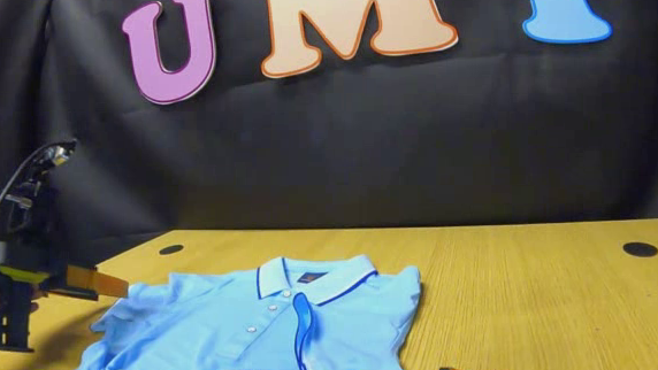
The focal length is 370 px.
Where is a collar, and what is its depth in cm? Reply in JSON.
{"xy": [280, 274], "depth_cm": 50.0}
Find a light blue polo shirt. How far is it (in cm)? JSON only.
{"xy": [300, 323], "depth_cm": 36.3}
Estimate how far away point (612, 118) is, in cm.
50.3
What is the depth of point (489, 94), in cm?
56.2
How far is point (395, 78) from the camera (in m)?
0.598
